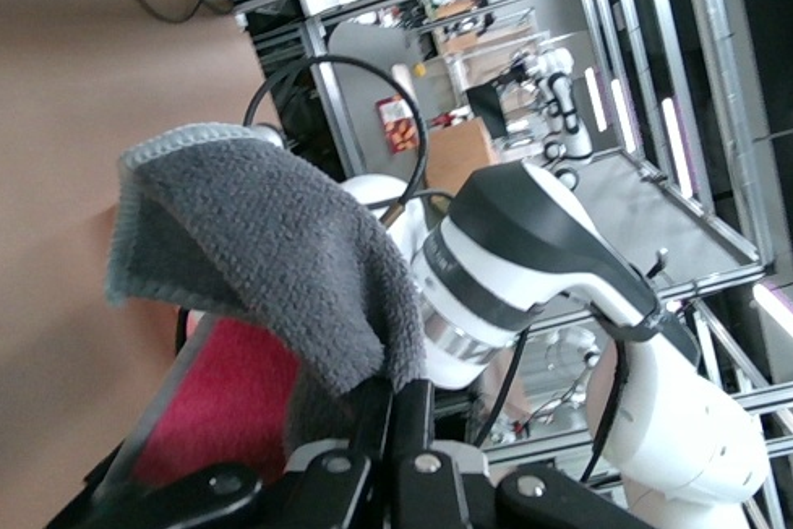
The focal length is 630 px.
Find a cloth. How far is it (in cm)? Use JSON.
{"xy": [231, 227], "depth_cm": 15.1}
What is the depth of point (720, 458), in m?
0.470
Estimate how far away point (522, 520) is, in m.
0.103
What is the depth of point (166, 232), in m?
0.162
